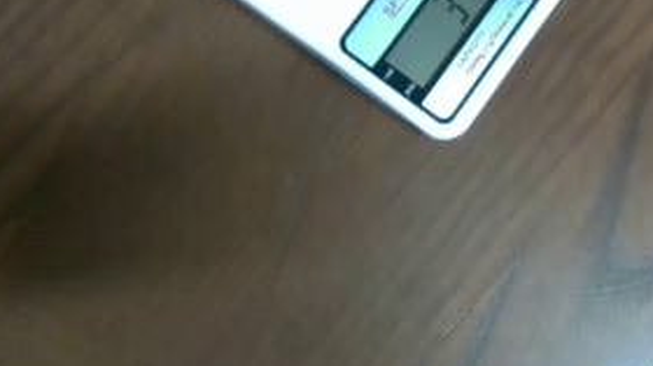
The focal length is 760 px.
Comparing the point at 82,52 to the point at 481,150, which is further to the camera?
the point at 82,52

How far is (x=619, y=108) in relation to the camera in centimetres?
31.4

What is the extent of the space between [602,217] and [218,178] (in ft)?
0.54

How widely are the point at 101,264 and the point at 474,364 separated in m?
0.16

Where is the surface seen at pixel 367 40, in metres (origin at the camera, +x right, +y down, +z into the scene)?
(0.017, -0.057, 0.306)

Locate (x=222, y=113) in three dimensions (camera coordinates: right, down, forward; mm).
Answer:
(-43, -30, 330)

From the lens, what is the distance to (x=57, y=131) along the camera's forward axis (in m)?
0.34

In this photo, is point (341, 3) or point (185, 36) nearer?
point (341, 3)

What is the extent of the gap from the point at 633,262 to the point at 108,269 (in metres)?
0.22

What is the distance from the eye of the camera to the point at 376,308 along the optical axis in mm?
314

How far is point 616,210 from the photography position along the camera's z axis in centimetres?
30.9

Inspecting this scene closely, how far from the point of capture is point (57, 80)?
0.34 meters

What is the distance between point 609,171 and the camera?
0.31 metres

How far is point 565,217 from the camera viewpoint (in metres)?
0.31

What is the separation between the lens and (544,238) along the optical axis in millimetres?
310

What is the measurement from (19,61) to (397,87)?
16.3 centimetres

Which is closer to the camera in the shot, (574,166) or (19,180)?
(574,166)

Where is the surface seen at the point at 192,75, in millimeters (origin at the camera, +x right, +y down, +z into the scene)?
(-56, -46, 333)

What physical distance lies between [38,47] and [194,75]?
0.07m

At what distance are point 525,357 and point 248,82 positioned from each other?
0.539ft

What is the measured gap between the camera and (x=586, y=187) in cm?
31.1
